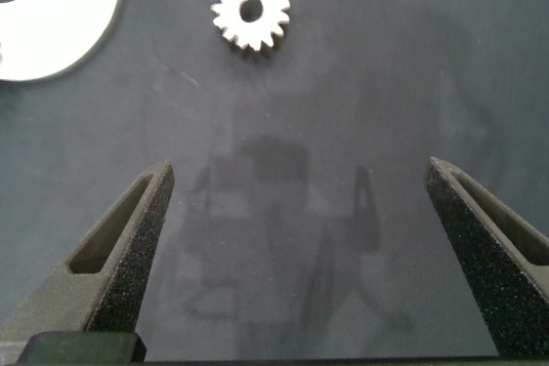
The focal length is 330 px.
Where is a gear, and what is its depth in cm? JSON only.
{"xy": [250, 19], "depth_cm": 20.4}
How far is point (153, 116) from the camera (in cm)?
21.4
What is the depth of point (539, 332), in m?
0.071
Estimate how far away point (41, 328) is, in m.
0.064
